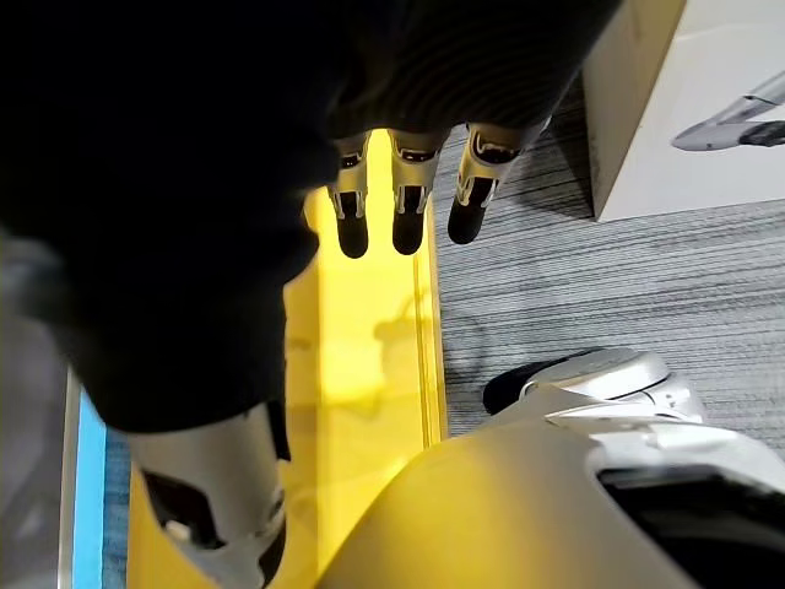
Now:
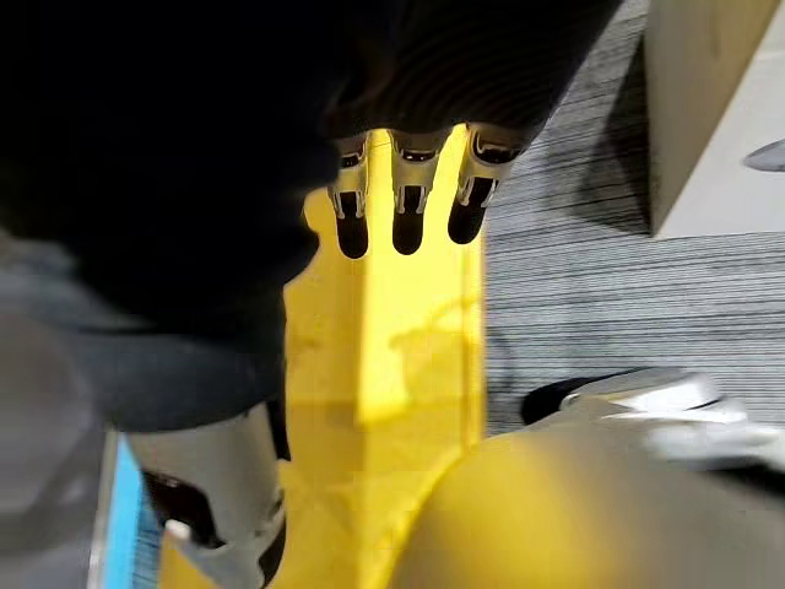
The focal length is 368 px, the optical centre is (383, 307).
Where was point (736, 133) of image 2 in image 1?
[662, 116]
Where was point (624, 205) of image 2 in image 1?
[568, 190]
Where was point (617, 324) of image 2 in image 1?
[568, 307]
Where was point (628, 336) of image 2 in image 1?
[579, 318]
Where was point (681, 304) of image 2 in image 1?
[626, 284]
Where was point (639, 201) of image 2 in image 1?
[581, 186]
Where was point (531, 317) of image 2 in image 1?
[488, 306]
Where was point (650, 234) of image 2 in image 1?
[594, 218]
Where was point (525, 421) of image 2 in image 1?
[487, 411]
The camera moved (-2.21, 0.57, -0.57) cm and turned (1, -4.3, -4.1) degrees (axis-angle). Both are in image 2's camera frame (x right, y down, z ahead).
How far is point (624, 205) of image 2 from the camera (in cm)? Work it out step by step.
Match in image 1: (568, 190)
Lens distortion: small
Corrected for the turn = (568, 190) rotated by (-1, 4.3, 4.1) degrees = (611, 207)
Shift in x = 611 - 624 = -13 px
Pixels from centre = 611 - 383 = 228 px
Depth = (focal length · move right - pixels from centre · move ahead) / shift = (368 · (-2.21) - 228 · (-0.57)) / (-13) = (-813.28 - (-129.96)) / (-13) = -683.32 / (-13) = 52.6 cm
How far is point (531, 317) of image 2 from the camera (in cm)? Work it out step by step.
Match in image 1: (488, 306)
Lens distortion: small
Corrected for the turn = (488, 306) rotated by (-1, 4.3, 4.1) degrees = (518, 321)
Shift in x = 518 - 531 = -13 px
Pixels from centre = 518 - 383 = 135 px
Depth = (focal length · move right - pixels from centre · move ahead) / shift = (368 · (-2.21) - 135 · (-0.57)) / (-13) = (-813.28 - (-76.95)) / (-13) = -736.33 / (-13) = 56.6 cm
